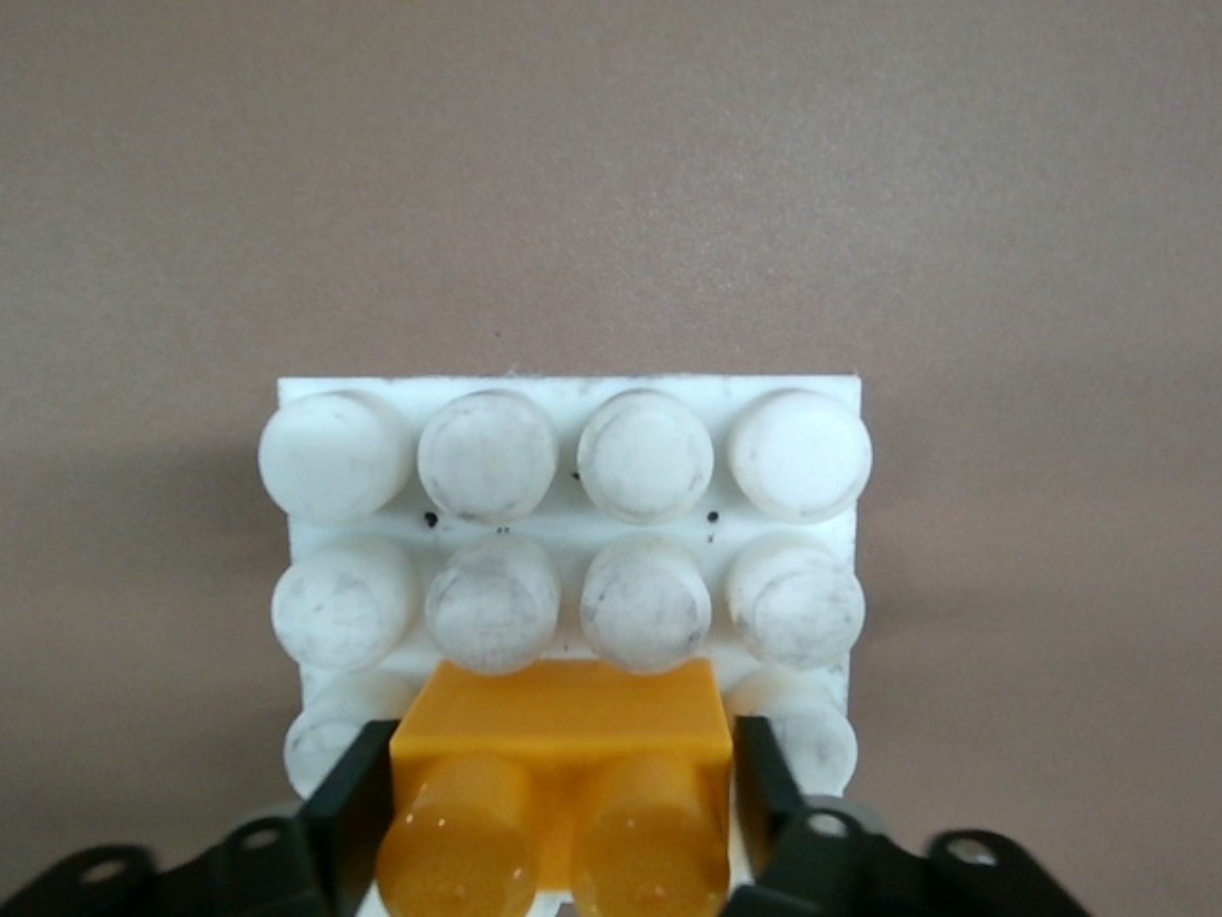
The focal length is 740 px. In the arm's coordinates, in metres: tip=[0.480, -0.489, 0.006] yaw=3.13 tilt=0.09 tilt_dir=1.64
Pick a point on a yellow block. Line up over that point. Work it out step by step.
Yellow block: at (558, 774)
Going straight down, the gripper lands at: (570, 746)
Gap right in the picture ≈ 0.000 m
Gap up in the picture ≈ 0.013 m, ignoring height (the point only appears below the landing spot because of the viewpoint)
Picture right, in the arm's axes = (cos(yaw), sin(yaw)) = (cos(3.13), sin(3.13)) = (-1.000, 0.012)
Picture up, in the arm's axes = (-sin(yaw), cos(yaw)) = (-0.012, -1.000)
Move = gap right × picture right + gap up × picture up = 0.000 × (-1.000, 0.012) + 0.013 × (-0.012, -1.000) = (0.000, -0.013) m
Target = tip + move = (0.480, -0.489) + (0.000, -0.013) = (0.480, -0.502) m
Distance to move = √(0.000² + (-0.013)²) = 0.013 m
Lined up already (within 0.02 m)? 0.013 < 0.02, so yes
